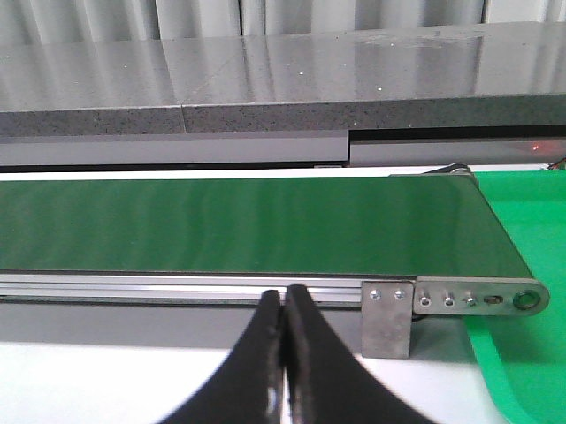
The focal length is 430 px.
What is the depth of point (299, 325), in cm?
9.1
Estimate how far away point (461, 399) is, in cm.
28.3
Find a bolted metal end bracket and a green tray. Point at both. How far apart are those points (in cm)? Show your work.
Bolted metal end bracket: pixel (386, 299), depth ≈ 29.0 cm
Green tray: pixel (519, 352), depth ≈ 30.8 cm
Gap across the image ≈ 10.6 cm
Depth gap = 30.8 - 29.0 = 1.8 cm
Total distance = sqrt(gap across the image^2 + depth gap^2) = sqrt(10.6^2 + 1.8^2) = 10.8 cm
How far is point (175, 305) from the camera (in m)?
0.352
